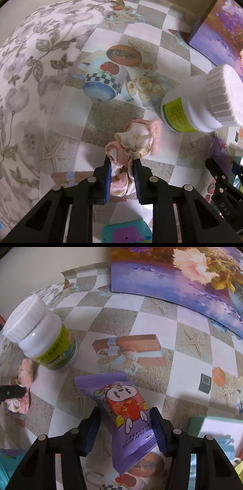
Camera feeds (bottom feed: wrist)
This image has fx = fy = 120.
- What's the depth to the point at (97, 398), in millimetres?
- The depth is 92 mm.
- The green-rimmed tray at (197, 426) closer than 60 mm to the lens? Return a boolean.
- false
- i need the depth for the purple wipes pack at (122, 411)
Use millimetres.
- That's 83 mm.
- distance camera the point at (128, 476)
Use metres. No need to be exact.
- That's 0.09 m.
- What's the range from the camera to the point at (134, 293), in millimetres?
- 194 mm or so.
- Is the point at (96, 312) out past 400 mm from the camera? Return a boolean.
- false
